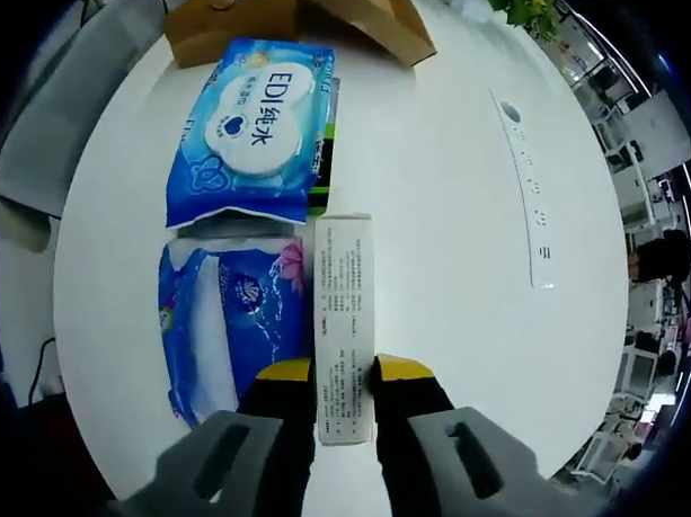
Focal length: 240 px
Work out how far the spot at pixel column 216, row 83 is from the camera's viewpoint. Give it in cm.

14.0 centimeters

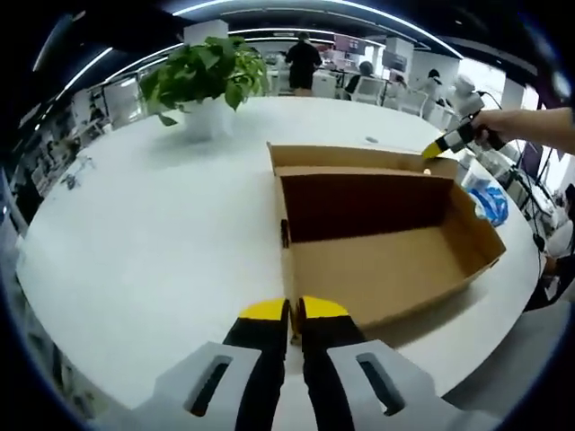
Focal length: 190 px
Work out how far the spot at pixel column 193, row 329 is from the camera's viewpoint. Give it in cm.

15.7 centimeters

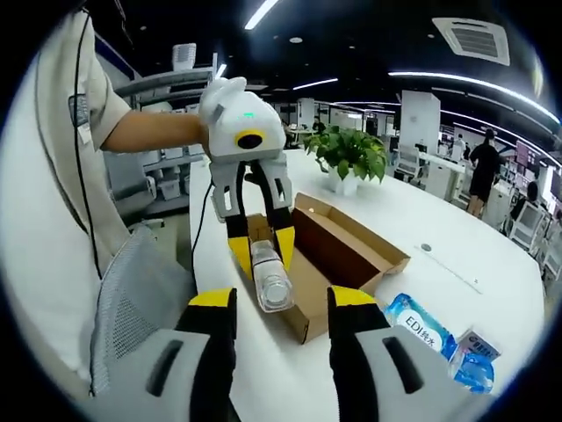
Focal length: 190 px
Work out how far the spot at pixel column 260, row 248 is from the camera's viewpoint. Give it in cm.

18.9 centimeters

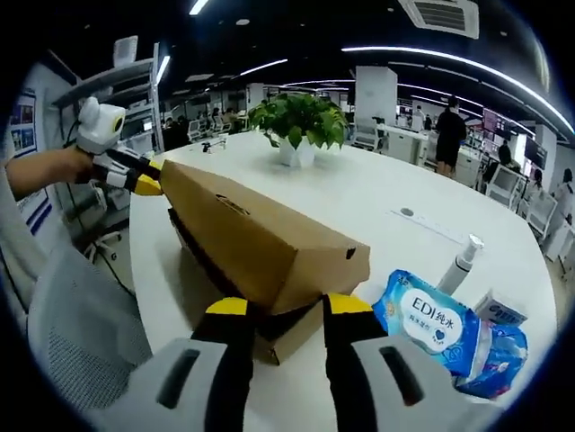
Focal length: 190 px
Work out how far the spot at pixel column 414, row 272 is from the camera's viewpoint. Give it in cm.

26.7 centimeters

